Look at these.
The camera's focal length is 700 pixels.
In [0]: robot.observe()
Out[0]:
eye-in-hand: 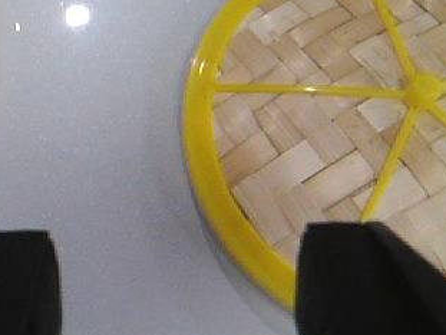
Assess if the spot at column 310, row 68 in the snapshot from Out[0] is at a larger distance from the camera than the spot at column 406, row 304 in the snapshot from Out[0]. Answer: yes
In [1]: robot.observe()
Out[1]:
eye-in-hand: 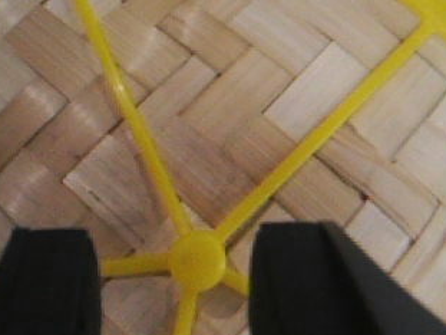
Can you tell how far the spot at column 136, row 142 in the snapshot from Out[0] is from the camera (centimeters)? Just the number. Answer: 36.6
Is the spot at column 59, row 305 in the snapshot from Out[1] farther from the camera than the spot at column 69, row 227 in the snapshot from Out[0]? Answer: no
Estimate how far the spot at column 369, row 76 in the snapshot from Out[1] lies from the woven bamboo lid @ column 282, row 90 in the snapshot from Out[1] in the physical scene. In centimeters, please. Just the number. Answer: 2.6
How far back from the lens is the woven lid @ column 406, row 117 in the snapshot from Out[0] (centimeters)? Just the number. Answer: 33.8
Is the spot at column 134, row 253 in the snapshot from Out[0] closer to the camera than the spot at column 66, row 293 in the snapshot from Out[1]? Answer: no
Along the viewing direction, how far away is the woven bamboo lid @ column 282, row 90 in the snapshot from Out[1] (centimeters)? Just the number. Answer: 19.6
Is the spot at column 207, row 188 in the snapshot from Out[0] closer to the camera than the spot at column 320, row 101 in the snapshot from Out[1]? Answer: no
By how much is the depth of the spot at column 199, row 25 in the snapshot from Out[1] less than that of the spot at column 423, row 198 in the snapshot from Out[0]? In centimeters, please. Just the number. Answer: 13.3
